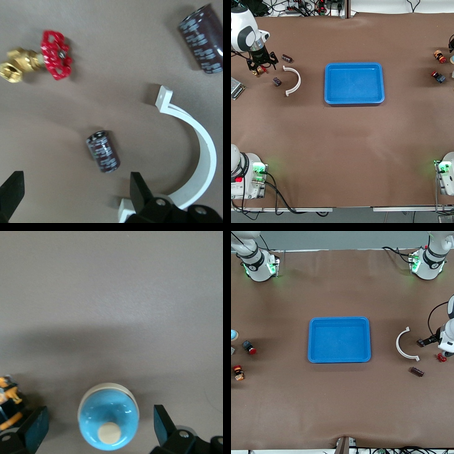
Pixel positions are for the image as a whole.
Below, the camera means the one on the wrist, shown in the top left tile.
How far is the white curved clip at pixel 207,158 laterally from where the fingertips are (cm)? Right: 15.5 cm.
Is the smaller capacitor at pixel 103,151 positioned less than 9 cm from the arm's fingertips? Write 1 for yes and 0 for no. 1
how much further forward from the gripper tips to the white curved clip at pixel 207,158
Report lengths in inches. About 2.1 in.
